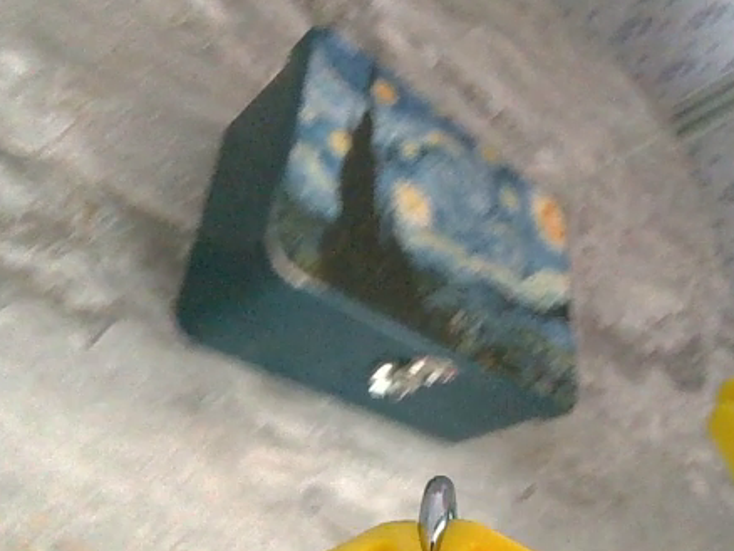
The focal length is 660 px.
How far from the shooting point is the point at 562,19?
27.40 inches

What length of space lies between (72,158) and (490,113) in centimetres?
33.2

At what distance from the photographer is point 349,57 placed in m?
0.284

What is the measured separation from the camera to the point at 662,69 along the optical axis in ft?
2.692

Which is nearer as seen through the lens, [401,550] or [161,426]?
[401,550]

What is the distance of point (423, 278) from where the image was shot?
26.0 cm

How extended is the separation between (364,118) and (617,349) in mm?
330

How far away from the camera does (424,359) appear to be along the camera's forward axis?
0.255 metres

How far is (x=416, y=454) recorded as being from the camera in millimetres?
325

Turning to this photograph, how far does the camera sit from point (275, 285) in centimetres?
22.1

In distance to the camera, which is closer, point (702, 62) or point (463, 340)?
point (463, 340)

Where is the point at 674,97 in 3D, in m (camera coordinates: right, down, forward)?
(0.415, -0.240, 0.869)

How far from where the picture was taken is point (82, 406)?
0.234 metres

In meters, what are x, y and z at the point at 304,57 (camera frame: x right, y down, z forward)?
(-0.025, -0.087, 0.270)

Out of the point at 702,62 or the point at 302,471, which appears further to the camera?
the point at 702,62

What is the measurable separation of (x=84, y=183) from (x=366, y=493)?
0.176 meters

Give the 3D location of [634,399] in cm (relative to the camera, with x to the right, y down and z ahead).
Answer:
(20.8, 9.6, 49.3)

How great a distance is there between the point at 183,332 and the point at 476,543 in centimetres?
20.8

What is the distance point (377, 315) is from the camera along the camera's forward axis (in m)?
0.236

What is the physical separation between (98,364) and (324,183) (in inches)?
4.11

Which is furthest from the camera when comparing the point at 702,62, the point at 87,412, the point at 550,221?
the point at 702,62

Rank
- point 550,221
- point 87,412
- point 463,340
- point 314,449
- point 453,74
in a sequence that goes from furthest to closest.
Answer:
1. point 453,74
2. point 550,221
3. point 314,449
4. point 463,340
5. point 87,412

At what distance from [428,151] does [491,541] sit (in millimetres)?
234
